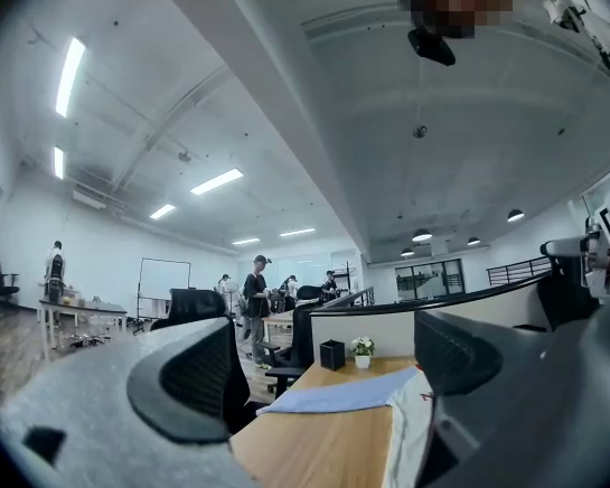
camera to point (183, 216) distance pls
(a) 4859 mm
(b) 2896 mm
(a)
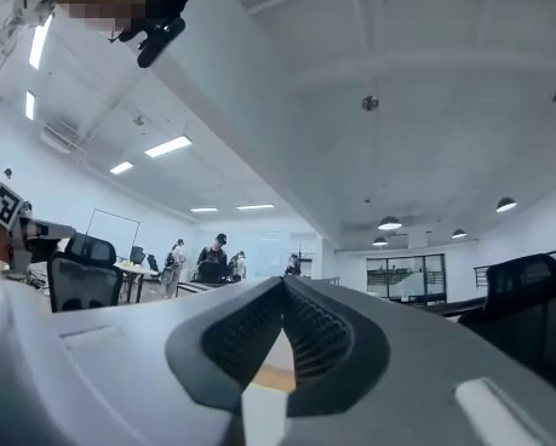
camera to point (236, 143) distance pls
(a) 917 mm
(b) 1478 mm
(b)
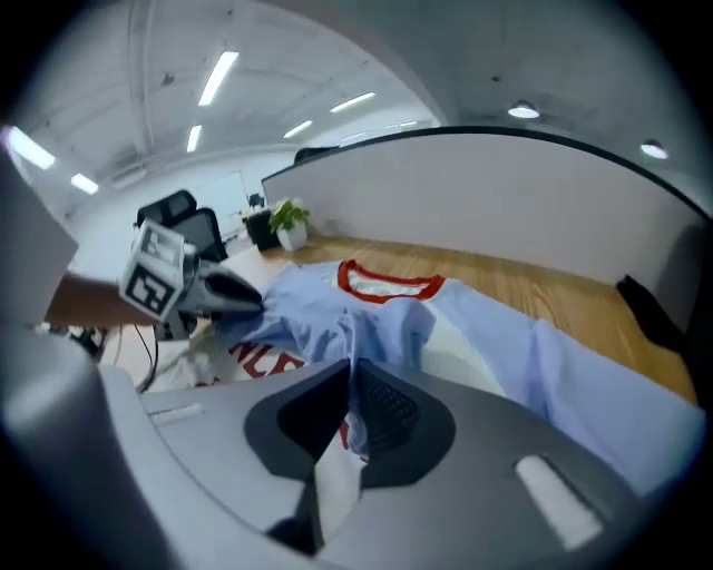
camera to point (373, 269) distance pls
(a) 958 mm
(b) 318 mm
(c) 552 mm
(b)
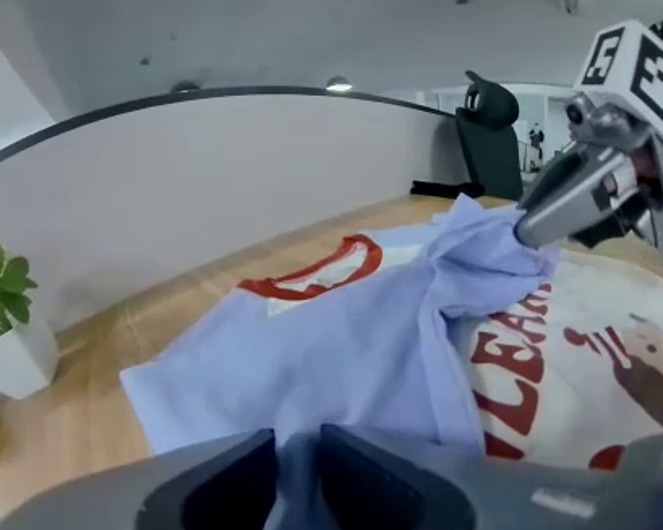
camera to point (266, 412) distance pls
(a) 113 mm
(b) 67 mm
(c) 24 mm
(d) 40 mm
(a)
